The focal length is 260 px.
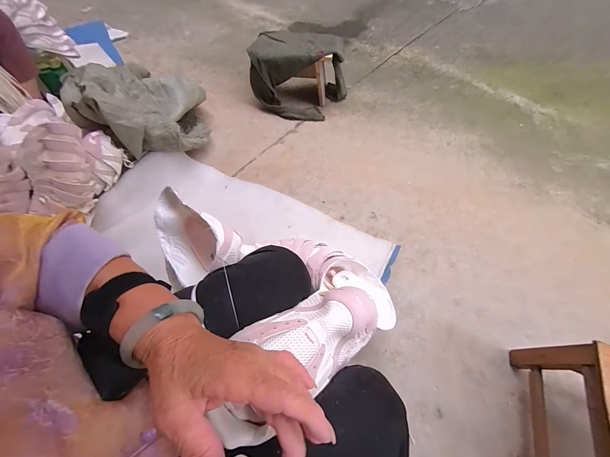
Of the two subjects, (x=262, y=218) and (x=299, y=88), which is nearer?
(x=262, y=218)

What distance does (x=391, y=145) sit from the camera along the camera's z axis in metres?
1.116

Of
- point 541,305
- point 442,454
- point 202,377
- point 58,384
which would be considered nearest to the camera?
point 202,377

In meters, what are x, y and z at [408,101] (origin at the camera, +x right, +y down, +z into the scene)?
(0.519, -0.637, 1.316)

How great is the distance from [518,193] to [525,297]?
1.324ft

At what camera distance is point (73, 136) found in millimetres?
742

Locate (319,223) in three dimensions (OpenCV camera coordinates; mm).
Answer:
(51, -16, 908)

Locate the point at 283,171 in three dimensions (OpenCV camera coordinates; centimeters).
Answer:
(-8.7, -22.5, 103.6)

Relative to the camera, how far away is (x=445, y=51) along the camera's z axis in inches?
59.84

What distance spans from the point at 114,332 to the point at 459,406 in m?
0.779

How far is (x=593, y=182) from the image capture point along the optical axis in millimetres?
1012

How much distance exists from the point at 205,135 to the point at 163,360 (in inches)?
40.96

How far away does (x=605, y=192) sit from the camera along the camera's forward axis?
39.03 inches

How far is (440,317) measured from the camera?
0.766 meters

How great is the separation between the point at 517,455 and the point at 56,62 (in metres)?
1.970

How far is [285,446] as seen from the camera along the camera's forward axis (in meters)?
0.177

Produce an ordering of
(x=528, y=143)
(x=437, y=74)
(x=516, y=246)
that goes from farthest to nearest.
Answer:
(x=437, y=74) → (x=528, y=143) → (x=516, y=246)

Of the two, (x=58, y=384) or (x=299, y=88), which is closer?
(x=58, y=384)

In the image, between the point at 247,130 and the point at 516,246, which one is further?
the point at 247,130

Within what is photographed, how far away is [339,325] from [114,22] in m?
2.778

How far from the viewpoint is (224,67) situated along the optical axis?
1357 mm

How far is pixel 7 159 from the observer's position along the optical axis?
731mm

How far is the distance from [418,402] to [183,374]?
0.694 meters
